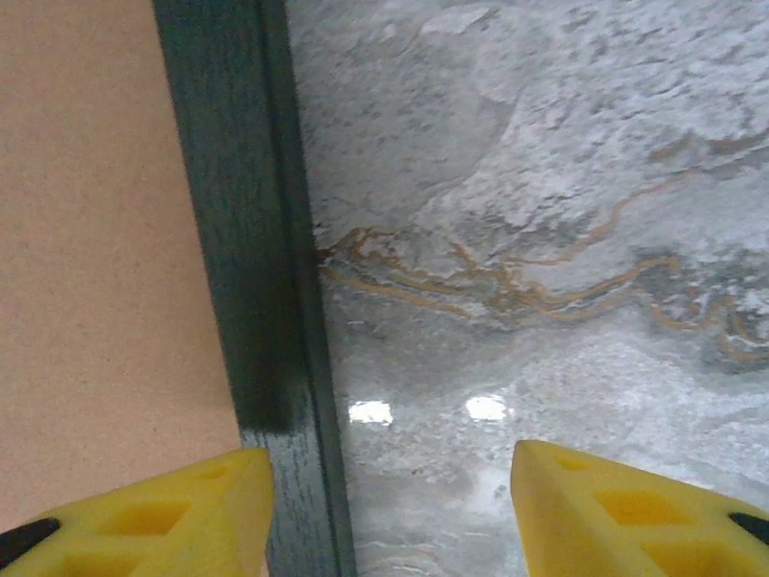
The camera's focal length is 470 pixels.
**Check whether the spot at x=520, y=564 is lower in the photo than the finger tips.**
Yes.

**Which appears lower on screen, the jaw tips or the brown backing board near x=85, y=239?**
The jaw tips.

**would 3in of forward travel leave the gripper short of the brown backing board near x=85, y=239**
no

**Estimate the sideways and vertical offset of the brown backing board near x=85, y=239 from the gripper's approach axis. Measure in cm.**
7.5cm left, then 3.4cm up.

